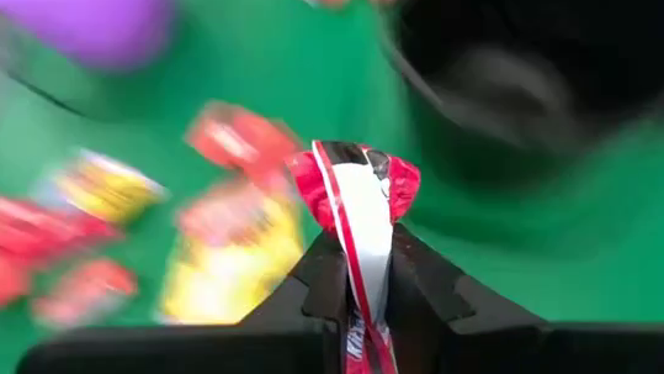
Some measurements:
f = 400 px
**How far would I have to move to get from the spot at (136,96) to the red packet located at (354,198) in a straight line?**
404 mm.

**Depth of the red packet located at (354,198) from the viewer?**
95 mm.

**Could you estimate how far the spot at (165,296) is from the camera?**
330 mm.

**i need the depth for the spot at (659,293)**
277 mm.

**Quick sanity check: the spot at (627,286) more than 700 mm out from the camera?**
No.

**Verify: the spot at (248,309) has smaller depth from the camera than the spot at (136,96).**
Yes.

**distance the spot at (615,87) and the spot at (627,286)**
141 mm.

